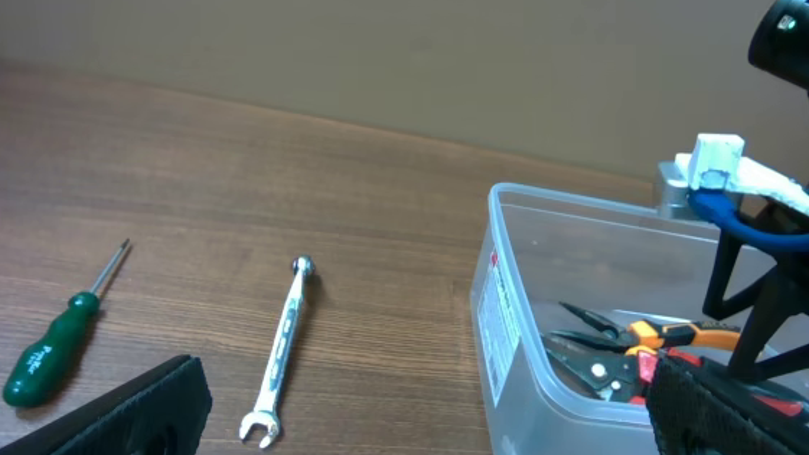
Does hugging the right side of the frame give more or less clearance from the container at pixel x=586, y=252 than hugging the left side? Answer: less
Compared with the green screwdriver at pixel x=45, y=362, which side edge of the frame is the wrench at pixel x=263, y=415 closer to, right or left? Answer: right
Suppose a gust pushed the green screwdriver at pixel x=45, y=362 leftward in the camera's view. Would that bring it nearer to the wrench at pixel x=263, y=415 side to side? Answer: no
